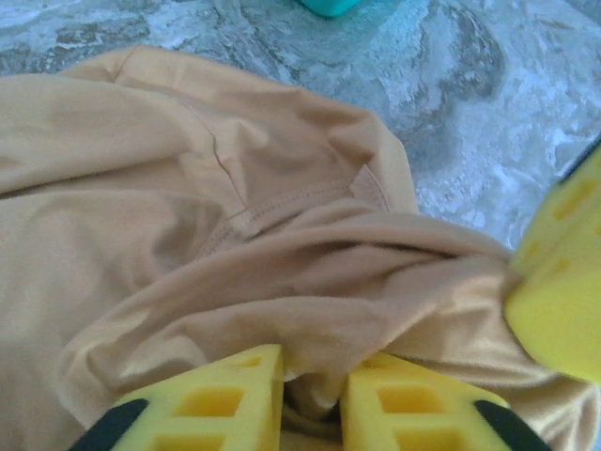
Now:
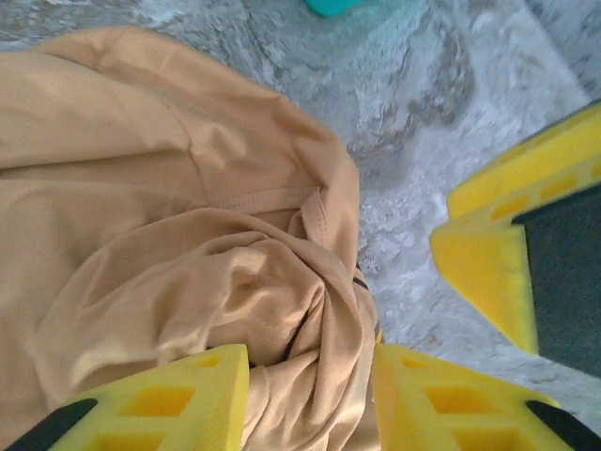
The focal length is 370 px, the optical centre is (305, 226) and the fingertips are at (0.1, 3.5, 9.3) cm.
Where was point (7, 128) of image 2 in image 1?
[18, 145]
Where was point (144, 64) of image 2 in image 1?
[157, 80]
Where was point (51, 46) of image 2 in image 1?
[63, 74]
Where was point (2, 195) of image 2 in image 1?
[19, 212]
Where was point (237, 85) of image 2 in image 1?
[255, 84]
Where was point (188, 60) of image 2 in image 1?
[202, 69]
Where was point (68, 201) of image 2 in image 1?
[90, 214]
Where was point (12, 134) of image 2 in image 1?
[24, 151]
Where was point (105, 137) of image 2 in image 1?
[122, 143]
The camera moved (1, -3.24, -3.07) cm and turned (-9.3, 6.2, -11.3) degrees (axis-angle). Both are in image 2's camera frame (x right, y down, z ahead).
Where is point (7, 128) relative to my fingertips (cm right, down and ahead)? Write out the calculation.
In image 1: (18, 145)
Lens distortion: small
Without the rotation = (18, 145) rotated by (9.3, -6.2, 11.3) degrees = (-43, -3)
Parallax in y = -3 − 128 = -131 px
Pixels from centre = -3 − 226 = -229 px
Depth = (focal length × move down − pixels from centre × move ahead) / parallax = (370 × (-3.24) − (-229) × (-3.07)) / (-131) = (-1198.8 − 703.03) / (-131) = -1901.83 / (-131) = 14.5 cm
Right of the camera ≈ -11.9 cm
Down from the camera ≈ -3.9 cm
Offset = (right, down, depth) − fingertips = (-11.9, -3.9, 14.5) − (0.1, 3.5, 9.3) = (-12.0, -7.4, 5.2) cm
Is that point where the fingertips would close? no
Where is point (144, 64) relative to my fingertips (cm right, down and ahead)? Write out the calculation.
In image 1: (157, 80)
Lens distortion: small
Without the rotation = (157, 80) rotated by (9.3, -6.2, 11.3) degrees = (135, -40)
Parallax in y = -40 − 64 = -104 px
Pixels from centre = -40 − 226 = -266 px
Depth = (focal length × move down − pixels from centre × move ahead) / parallax = (370 × (-3.24) − (-266) × (-3.07)) / (-104) = (-1198.8 − 816.62) / (-104) = -2015.42 / (-104) = 19.4 cm
Right of the camera = (x − centre x) × depth / focal length = (144 − 305) × 19.4 / 370 = -8.4 cm
Down from the camera = (y − centre y) × depth / focal length = (64 − 226) × 19.4 / 370 = -8.5 cm
Offset = (right, down, depth) − fingertips = (-8.4, -8.5, 19.4) − (0.1, 3.5, 9.3) = (-8.5, -12.0, 10.1) cm
Is that point where the fingertips would close? no
